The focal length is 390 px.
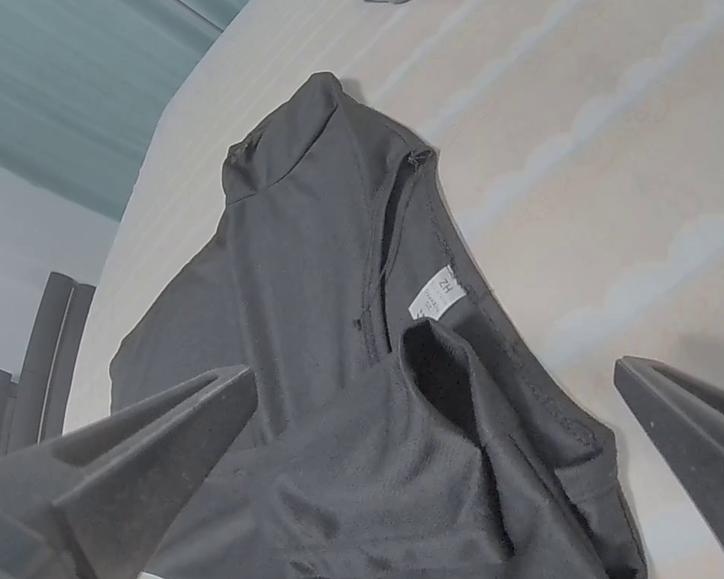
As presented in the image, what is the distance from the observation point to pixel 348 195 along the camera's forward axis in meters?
0.267

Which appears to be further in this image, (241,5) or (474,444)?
(241,5)

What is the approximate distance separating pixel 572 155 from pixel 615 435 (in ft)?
0.385

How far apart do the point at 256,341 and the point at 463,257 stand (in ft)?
0.590

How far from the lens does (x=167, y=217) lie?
2.164 ft

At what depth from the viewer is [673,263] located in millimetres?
115

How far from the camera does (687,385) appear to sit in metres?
0.070

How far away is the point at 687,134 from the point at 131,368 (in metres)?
0.631

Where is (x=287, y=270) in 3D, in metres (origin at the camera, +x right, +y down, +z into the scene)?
(-0.055, -0.013, 0.298)

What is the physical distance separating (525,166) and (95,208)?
298.1 centimetres

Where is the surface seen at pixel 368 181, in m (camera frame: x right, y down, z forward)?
(0.003, -0.066, 0.241)

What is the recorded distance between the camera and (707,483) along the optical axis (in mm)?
57

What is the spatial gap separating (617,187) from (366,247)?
0.480 feet

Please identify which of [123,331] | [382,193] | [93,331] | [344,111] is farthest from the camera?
[93,331]

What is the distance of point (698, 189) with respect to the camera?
110mm

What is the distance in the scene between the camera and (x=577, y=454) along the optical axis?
0.127 m

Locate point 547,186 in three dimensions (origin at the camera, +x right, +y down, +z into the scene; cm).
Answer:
(8.4, -4.3, 16.2)

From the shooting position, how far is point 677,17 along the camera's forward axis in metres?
0.117

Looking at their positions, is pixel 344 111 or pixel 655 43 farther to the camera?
pixel 344 111

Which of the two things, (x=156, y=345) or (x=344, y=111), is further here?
(x=156, y=345)

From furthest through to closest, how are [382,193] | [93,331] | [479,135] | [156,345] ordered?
[93,331] → [156,345] → [382,193] → [479,135]

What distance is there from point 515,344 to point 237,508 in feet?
0.722

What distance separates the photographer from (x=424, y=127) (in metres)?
0.234
